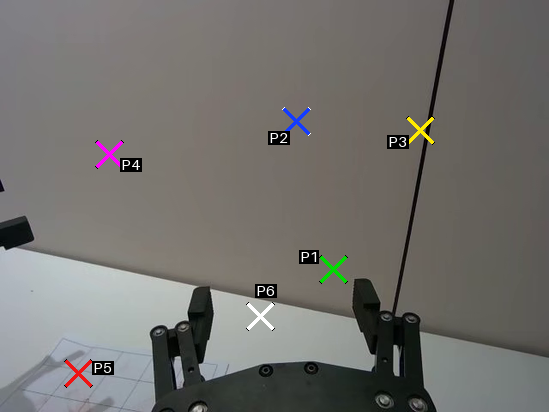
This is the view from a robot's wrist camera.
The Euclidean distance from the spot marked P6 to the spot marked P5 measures 0.22 m.
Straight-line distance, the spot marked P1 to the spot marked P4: 0.35 m.
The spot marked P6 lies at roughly 0.45 m from the camera.
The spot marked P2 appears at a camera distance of 0.38 m.
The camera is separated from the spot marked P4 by 0.48 m.
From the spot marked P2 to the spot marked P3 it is 0.13 m.
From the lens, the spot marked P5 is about 0.37 m away.
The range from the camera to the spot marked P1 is 0.44 m.
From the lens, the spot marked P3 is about 0.34 m away.
